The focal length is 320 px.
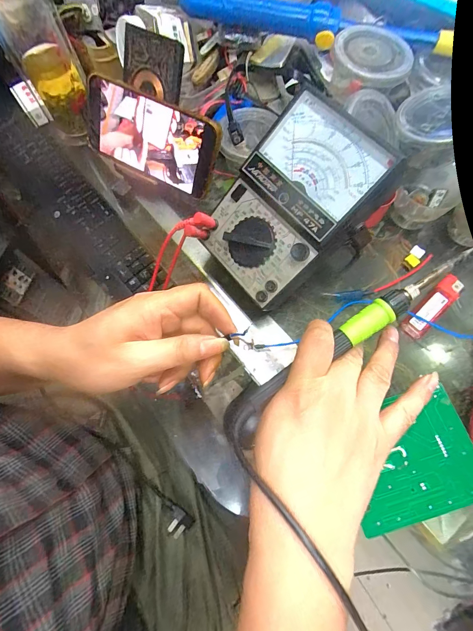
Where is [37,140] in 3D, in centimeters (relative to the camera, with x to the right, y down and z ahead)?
(-35.5, -31.2, 56.8)

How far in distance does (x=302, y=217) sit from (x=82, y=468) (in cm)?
33.7

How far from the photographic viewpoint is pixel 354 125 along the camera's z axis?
25.5 centimetres

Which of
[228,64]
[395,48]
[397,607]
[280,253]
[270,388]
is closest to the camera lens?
[270,388]

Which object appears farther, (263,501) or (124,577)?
(124,577)

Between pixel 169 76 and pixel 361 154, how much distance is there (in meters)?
0.21

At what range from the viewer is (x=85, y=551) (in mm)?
296

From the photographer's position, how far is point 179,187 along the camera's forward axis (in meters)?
0.36

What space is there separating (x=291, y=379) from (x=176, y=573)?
1.188ft

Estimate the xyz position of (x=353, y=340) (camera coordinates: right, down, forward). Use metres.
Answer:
(0.093, 0.020, 0.254)

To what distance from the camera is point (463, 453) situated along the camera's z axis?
0.27 m

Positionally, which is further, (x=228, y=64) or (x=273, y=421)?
(x=228, y=64)

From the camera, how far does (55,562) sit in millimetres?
270

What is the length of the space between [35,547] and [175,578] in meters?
0.23

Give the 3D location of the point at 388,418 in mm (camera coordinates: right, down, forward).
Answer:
(110, 75, 231)

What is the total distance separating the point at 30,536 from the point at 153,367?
0.18 meters

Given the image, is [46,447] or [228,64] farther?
[228,64]

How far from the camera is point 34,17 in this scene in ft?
1.17

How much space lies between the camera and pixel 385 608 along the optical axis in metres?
0.94

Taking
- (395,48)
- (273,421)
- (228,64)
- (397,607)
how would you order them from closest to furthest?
(273,421) < (395,48) < (228,64) < (397,607)

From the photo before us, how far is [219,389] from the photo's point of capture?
0.43 meters

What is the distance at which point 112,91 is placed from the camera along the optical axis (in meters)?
0.34

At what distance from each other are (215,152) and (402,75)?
0.19 m
